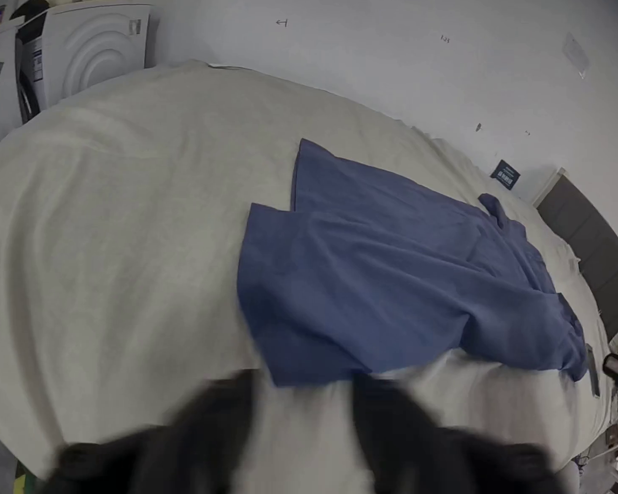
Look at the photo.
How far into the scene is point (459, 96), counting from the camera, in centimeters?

Around 80.9 centimeters.

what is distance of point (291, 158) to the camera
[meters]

Around 0.318 meters.

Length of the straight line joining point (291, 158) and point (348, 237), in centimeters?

Around 15.8 centimeters.

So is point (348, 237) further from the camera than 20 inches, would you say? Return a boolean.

False

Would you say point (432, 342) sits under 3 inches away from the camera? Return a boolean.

False

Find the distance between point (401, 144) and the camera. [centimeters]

Around 57.6 centimeters.

